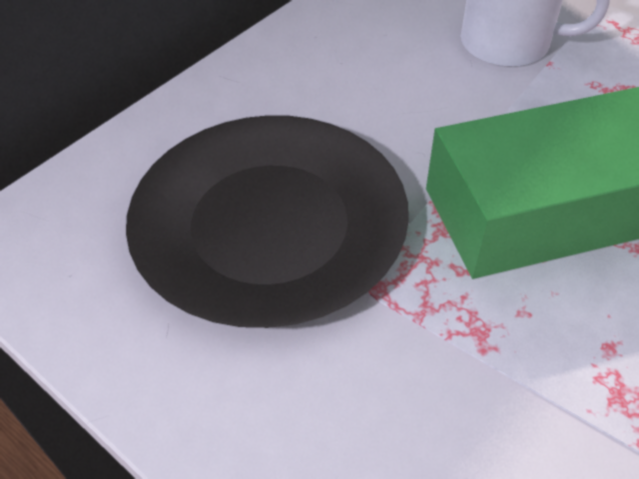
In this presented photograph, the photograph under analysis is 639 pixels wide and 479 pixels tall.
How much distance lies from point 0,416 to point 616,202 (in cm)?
118.2

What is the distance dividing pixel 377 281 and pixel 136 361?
157 mm

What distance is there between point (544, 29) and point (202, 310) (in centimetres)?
37.2

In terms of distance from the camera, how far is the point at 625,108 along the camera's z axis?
0.472m

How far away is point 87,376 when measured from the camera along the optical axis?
0.420 m

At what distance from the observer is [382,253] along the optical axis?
454 mm

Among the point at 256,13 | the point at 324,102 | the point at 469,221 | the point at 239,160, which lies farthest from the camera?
the point at 256,13

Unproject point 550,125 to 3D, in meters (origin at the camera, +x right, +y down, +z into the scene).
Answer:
(0.154, -0.076, 0.462)

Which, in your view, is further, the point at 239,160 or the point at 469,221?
the point at 239,160

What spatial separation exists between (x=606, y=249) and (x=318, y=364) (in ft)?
0.699

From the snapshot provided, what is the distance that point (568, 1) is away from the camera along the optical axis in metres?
0.665

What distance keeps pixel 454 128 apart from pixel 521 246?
0.090 metres

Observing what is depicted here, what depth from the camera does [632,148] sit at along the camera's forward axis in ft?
1.468

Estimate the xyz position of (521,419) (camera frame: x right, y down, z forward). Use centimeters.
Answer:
(11.6, 10.3, 39.8)

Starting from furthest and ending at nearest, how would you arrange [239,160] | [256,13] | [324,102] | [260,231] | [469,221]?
[256,13] → [324,102] → [239,160] → [260,231] → [469,221]

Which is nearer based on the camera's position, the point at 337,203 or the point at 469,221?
the point at 469,221

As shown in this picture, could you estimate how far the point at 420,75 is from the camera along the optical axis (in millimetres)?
598

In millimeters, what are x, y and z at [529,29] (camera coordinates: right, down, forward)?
(173, -173, 573)

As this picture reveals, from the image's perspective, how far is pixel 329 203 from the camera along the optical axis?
49.8 centimetres

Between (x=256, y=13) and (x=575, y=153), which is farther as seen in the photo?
(x=256, y=13)

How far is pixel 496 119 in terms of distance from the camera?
0.467m

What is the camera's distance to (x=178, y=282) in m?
0.443

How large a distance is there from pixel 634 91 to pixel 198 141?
1.029ft
